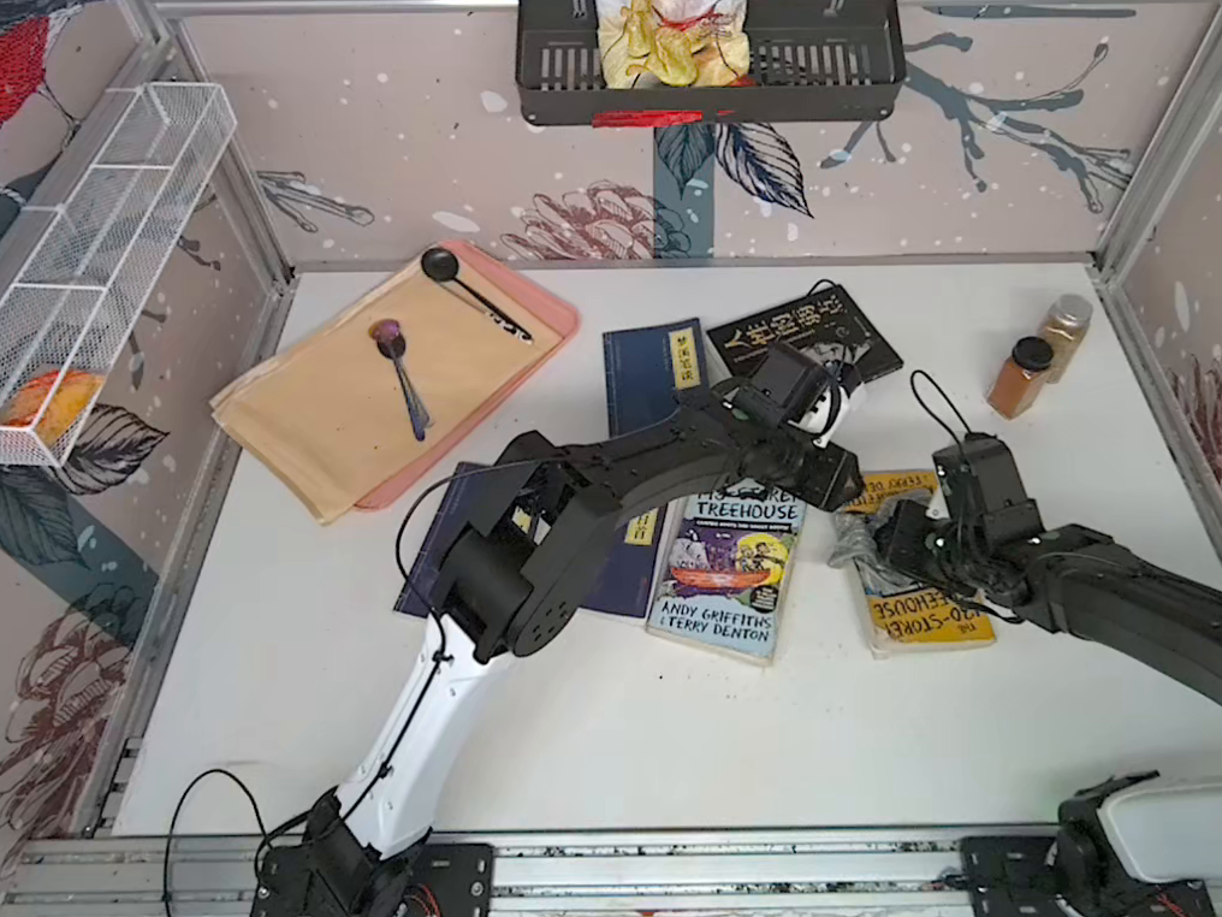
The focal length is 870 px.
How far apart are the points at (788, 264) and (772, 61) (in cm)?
30.1
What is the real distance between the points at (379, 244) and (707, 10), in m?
0.62
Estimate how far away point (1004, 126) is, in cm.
114.8
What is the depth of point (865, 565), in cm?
88.5
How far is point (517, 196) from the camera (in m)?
1.21
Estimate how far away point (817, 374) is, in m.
0.81
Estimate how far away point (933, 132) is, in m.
1.15
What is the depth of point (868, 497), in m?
0.97
